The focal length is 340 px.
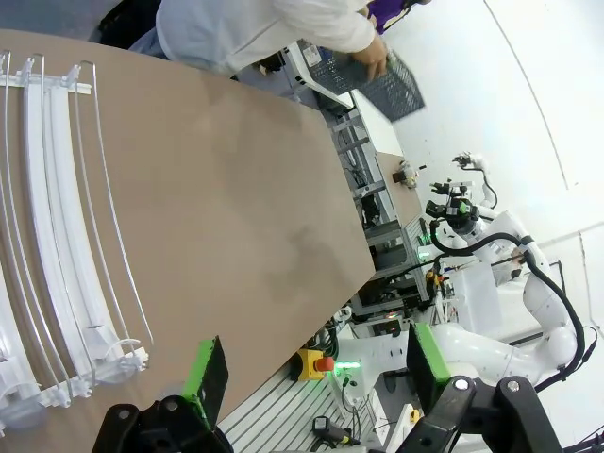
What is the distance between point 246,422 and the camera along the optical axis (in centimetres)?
65.3

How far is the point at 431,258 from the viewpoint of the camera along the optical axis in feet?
7.878

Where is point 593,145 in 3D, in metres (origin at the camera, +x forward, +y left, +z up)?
(3.007, -3.484, 1.205)

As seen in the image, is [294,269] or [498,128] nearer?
[294,269]

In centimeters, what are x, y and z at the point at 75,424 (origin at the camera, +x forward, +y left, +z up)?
(26.4, 24.6, -18.9)

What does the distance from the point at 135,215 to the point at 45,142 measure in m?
0.158

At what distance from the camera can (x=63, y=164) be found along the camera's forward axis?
327mm

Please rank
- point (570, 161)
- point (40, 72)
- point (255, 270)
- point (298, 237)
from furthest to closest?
1. point (570, 161)
2. point (298, 237)
3. point (255, 270)
4. point (40, 72)

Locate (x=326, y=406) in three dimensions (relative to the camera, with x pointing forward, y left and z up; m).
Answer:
(0.921, -0.052, -0.474)

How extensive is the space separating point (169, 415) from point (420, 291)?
2.578 metres

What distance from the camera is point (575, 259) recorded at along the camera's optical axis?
3.317 m

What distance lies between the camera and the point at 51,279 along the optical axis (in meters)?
0.288

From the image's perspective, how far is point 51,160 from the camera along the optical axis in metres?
0.313

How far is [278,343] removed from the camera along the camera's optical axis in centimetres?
60.7

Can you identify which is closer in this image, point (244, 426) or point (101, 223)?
point (101, 223)

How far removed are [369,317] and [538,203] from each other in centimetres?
266.5

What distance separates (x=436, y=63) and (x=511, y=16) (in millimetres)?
1352

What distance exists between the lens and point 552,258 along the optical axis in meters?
3.497

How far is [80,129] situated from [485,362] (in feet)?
3.245

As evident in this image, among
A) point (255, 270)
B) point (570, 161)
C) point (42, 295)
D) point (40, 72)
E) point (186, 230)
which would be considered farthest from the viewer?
point (570, 161)

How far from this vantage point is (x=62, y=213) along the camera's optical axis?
0.317 metres

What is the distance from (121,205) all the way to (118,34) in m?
1.726

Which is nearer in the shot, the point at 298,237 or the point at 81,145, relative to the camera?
the point at 81,145
